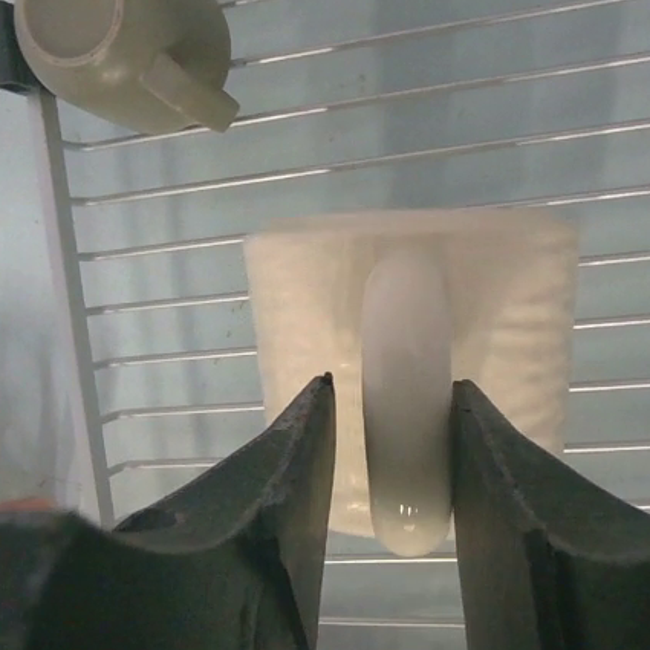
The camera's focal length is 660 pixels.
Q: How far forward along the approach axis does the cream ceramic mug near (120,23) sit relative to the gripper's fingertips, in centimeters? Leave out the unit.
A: 13
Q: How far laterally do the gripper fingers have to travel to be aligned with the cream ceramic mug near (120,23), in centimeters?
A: 9 left
